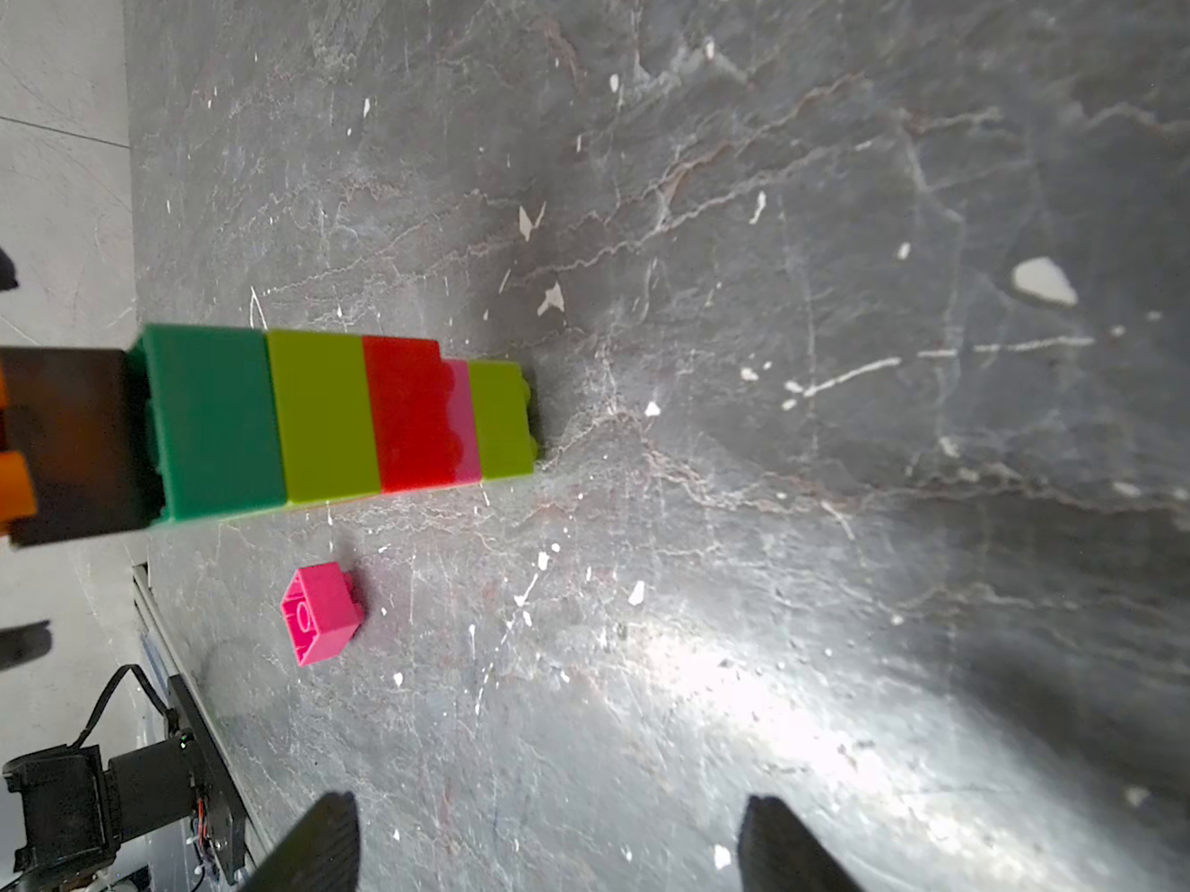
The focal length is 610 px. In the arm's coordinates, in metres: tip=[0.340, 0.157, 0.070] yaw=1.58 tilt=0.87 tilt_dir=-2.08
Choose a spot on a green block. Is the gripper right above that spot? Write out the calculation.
Green block: at (316, 361)
Spot straight below the gripper: (755, 703)
Gap right in the image ≈ -0.057 m
Gap up in the image ≈ 0.070 m
Image right, in the arm's axes = (cos(yaw), sin(yaw)) = (cos(1.58), sin(1.58)) = (-0.009, 1.000)
Image up, in the arm's axes = (-sin(yaw), cos(yaw)) = (-1.000, -0.009)
Move = gap right × image right + gap up × image up = -0.057 × (-0.009, 1.000) + 0.070 × (-1.000, -0.009) = (-0.069, -0.058) m
Target = tip + move = (0.340, 0.157) + (-0.069, -0.058) = (0.271, 0.099) m
Length of the move = √((-0.069)² + (-0.058)²) = 0.090 m
Lined up (within 0.02 m)? 0.090 ≥ 0.02, so no
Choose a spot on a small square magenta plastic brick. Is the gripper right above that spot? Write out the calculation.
Small square magenta plastic brick: at (322, 616)
Spot straight below the gripper: (755, 703)
Gap right in the image ≈ -0.193 m
Gap up in the image ≈ -0.019 m (as if seen from straight overhead; perspective puts the point's pixel above the landing spot)
Image right, in the arm's axes = (cos(yaw), sin(yaw)) = (cos(1.58), sin(1.58)) = (-0.009, 1.000)
Image up, in the arm's axes = (-sin(yaw), cos(yaw)) = (-1.000, -0.009)
Move = gap right × image right + gap up × image up = -0.193 × (-0.009, 1.000) + (-0.019) × (-1.000, -0.009) = (0.021, -0.193) m
Target = tip + move = (0.340, 0.157) + (0.021, -0.193) = (0.361, -0.036) m
Length of the move = √(0.021² + (-0.193)²) = 0.194 m
Lined up (within 0.02 m)? 0.194 ≥ 0.02, so no
